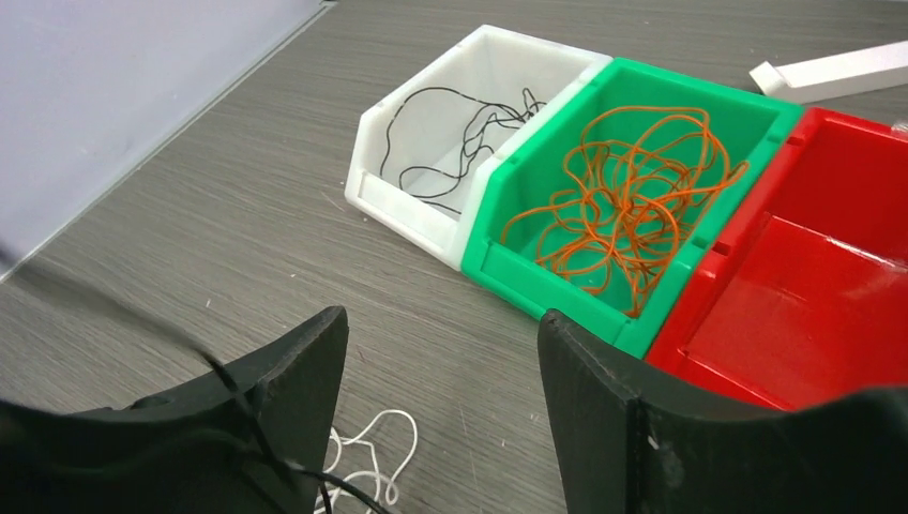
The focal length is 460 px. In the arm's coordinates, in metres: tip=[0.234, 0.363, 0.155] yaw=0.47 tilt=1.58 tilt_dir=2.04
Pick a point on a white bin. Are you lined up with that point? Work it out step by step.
White bin: at (407, 209)
Where the gripper would land, going straight down: (492, 456)
Gap right in the image ~ -0.043 m
Gap up in the image ~ 0.154 m
Image right, in the arm's axes = (cos(yaw), sin(yaw)) = (cos(0.47), sin(0.47)) = (0.892, 0.453)
Image up, in the arm's axes = (-sin(yaw), cos(yaw)) = (-0.453, 0.892)
Move = gap right * image right + gap up * image up = -0.043 * (0.892, 0.453) + 0.154 * (-0.453, 0.892) = (-0.108, 0.118) m
New position = tip + move = (0.234, 0.363) + (-0.108, 0.118) = (0.126, 0.481) m
Length of the move = sqrt((-0.108)**2 + 0.118**2) = 0.160 m
Lined up (within 0.02 m)? 0.160 >= 0.02, so no
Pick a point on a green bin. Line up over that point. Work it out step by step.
Green bin: at (535, 281)
Where the gripper would land, going straight down: (492, 456)
Gap right in the image ~ 0.036 m
Gap up in the image ~ 0.082 m
Image right, in the arm's axes = (cos(yaw), sin(yaw)) = (cos(0.47), sin(0.47)) = (0.892, 0.453)
Image up, in the arm's axes = (-sin(yaw), cos(yaw)) = (-0.453, 0.892)
Move = gap right * image right + gap up * image up = 0.036 * (0.892, 0.453) + 0.082 * (-0.453, 0.892) = (-0.005, 0.089) m
New position = tip + move = (0.234, 0.363) + (-0.005, 0.089) = (0.229, 0.452) m
Length of the move = sqrt((-0.005)**2 + 0.089**2) = 0.089 m
Already lined up (within 0.02 m)? 0.089 >= 0.02, so no
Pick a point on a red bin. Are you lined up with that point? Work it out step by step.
Red bin: at (814, 321)
Where the gripper would land, going straight down: (492, 456)
Gap right in the image ~ 0.191 m
Gap up in the image ~ 0.061 m
Image right, in the arm's axes = (cos(yaw), sin(yaw)) = (cos(0.47), sin(0.47)) = (0.892, 0.453)
Image up, in the arm's axes = (-sin(yaw), cos(yaw)) = (-0.453, 0.892)
Move = gap right * image right + gap up * image up = 0.191 * (0.892, 0.453) + 0.061 * (-0.453, 0.892) = (0.143, 0.141) m
New position = tip + move = (0.234, 0.363) + (0.143, 0.141) = (0.377, 0.504) m
Length of the move = sqrt(0.143**2 + 0.141**2) = 0.201 m
Lined up (within 0.02 m)? 0.201 >= 0.02, so no
